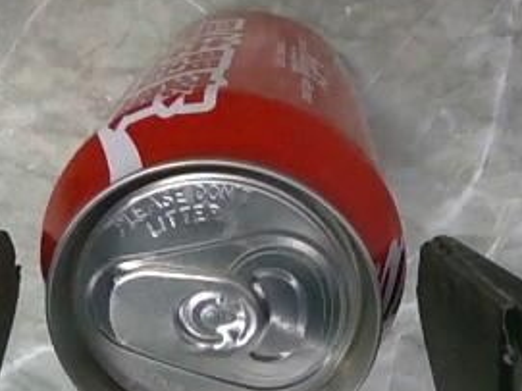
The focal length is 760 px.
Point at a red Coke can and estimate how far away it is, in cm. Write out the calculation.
Position in the image: (224, 257)
Opposite edges: (98, 129), (372, 360)
Size in pixels = √((372 − 98)² + (360 − 129)²) = 358 px
Physical size ≈ 5.9 cm
Depth = focal length × physical size / size in pixels = 760 × 5.9 / 358 = 12.5 cm
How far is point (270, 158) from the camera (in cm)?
11.5
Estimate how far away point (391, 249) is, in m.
0.124
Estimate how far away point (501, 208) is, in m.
0.235
